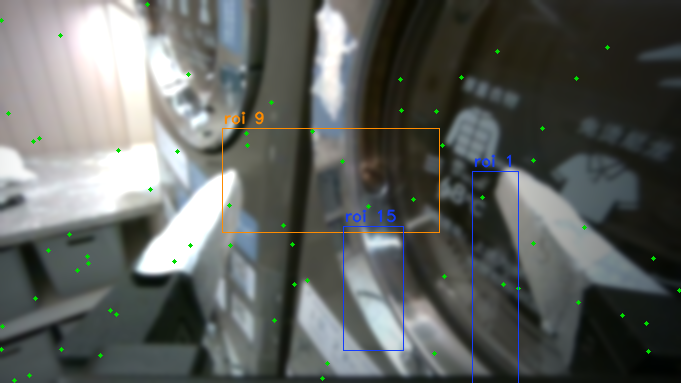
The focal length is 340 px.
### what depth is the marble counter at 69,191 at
From the lens, the marble counter at 69,191 is about 116.0 centimetres away.

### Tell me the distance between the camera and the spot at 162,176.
In this image, the depth of the spot at 162,176 is roughly 100.5 centimetres.

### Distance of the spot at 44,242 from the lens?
The image puts the spot at 44,242 at a depth of 112.4 centimetres.

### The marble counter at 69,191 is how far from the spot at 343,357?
The distance of the spot at 343,357 from the marble counter at 69,191 is about 118.1 centimetres.

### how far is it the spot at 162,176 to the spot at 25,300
The 3D distance between the spot at 162,176 and the spot at 25,300 comes to 70.6 centimetres.

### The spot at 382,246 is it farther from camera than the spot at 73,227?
No.

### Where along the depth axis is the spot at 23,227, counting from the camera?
The camera's distance to the spot at 23,227 comes out to 99.2 centimetres.

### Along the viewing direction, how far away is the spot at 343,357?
From the viewpoint of this photo, the spot at 343,357 is 44.8 centimetres away.

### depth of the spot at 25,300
In camera coordinates, the spot at 25,300 has a depth of 116.7 centimetres.

